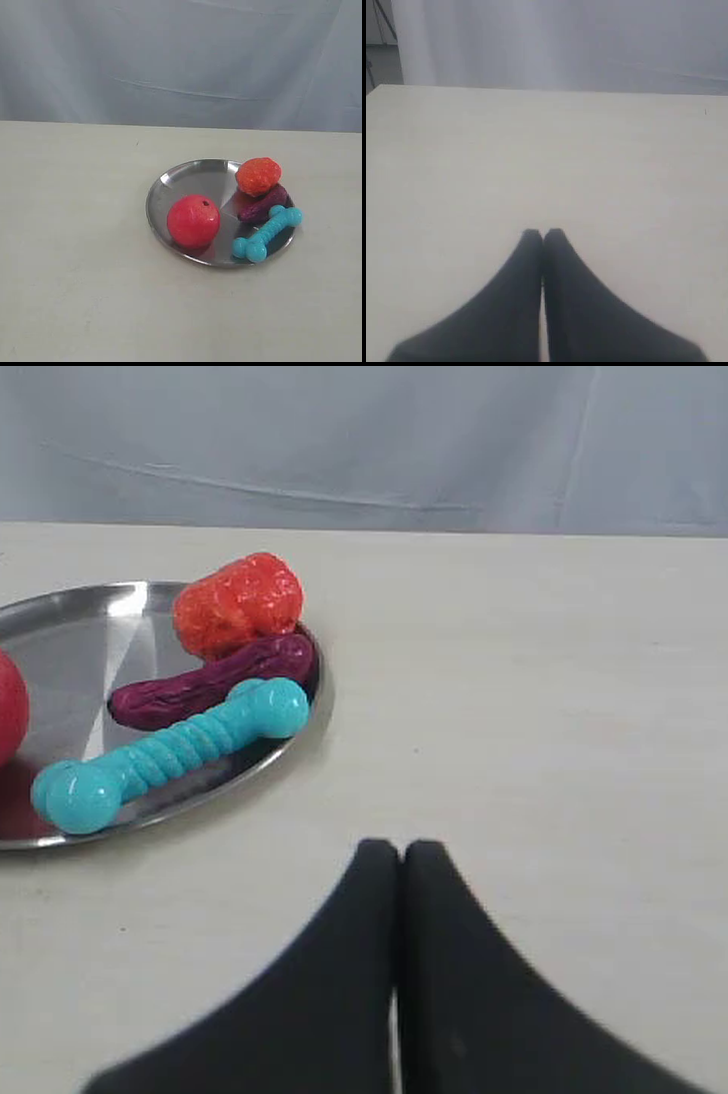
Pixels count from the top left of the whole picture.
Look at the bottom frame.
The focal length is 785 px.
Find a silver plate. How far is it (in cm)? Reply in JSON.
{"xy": [83, 613], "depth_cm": 54.9}
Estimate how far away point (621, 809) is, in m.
0.392
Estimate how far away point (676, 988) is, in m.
0.308
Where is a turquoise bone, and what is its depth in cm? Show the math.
Position in the image: (170, 756)
Edge pixels: (39, 813), (307, 697)
Apparent size = √((307 - 39)² + (813 - 697)²) = 292 px
Physical size ≈ 13.8 cm
Depth = focal length · physical size / apparent size = 785 · 13.8 / 292 = 37.1 cm
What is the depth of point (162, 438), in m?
0.928
